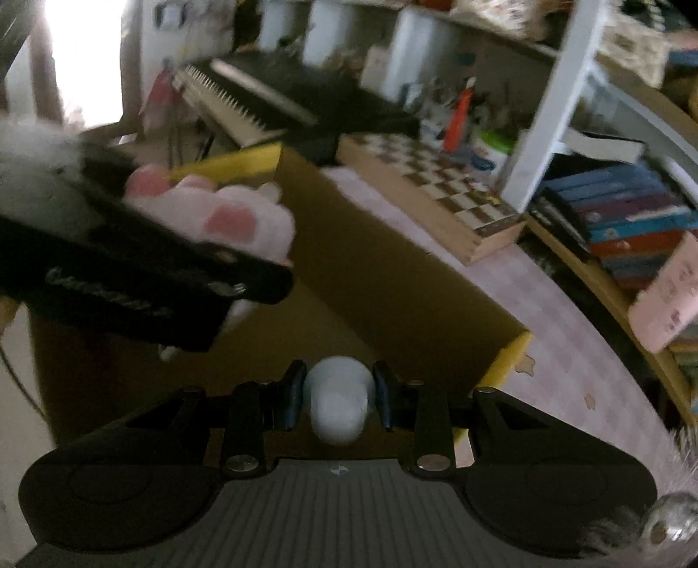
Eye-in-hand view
Find the distance between the spot at pixel (x=570, y=180) and the camera. Answer in cm. No need to be exact. -> 41cm.
Find the distance between the spot at pixel (x=445, y=90) and the camera. Answer in cm. No need to be exact. -> 64cm.
Find the distance between the spot at pixel (x=510, y=79) and the camera. Answer in cm. No need to be exact. -> 55cm.
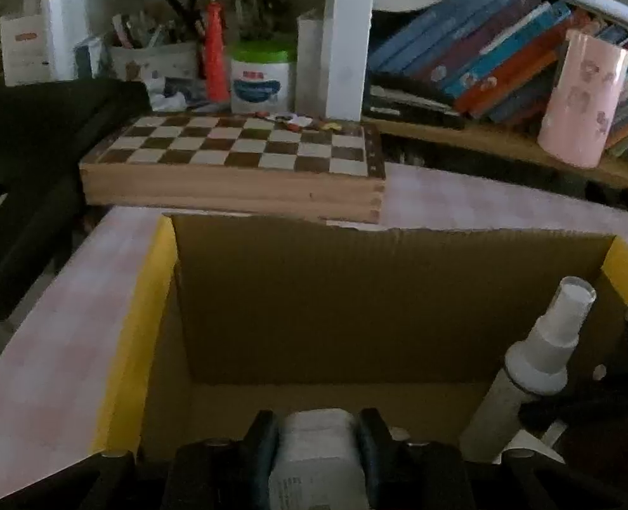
Find the distance between the spot at pixel (x=275, y=59) and the camera. Answer in cm. No need to be exact. -> 58cm.
Find the distance between the spot at pixel (x=326, y=164) and the camera. Answer in cm. No need to be exact. -> 42cm.
Find the distance between the spot at pixel (x=588, y=211) and the camera. Answer in cm. No need to be exact. -> 51cm.
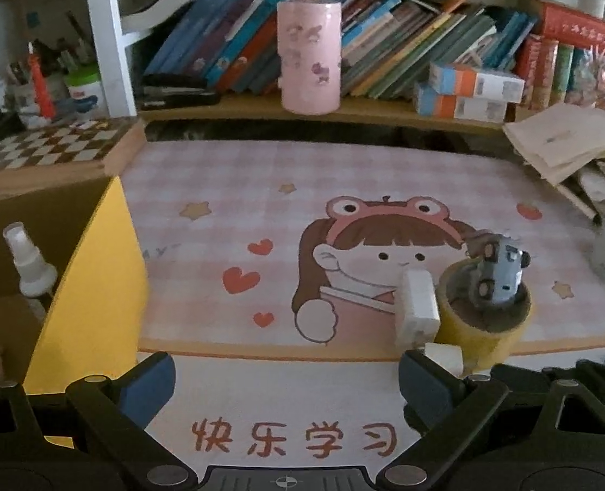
Find the distance between the spot at pixel (x=179, y=290) and the camera. Answer in cm. No need to be exact. -> 35cm.
Find the distance between the spot at pixel (x=232, y=242) and the camera. Answer in cm. No need to be exact. -> 41cm.
Find the distance between the spot at pixel (x=273, y=138) and the camera. Answer in cm. No need to be exact. -> 61cm.
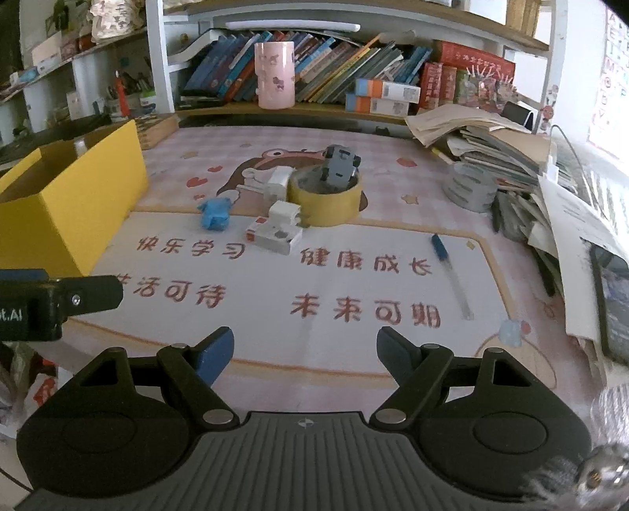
Find the distance between the spot at pixel (x=161, y=140) and the camera. Answer in cm. No need to be exact. -> 59cm.
Find the distance between the spot at pixel (x=433, y=378) and the camera. Answer in cm. No need to be exact. -> 7cm.
Find the distance between the spot at pixel (x=207, y=249) and the camera. Answer in cm. No need to be exact. -> 31cm.
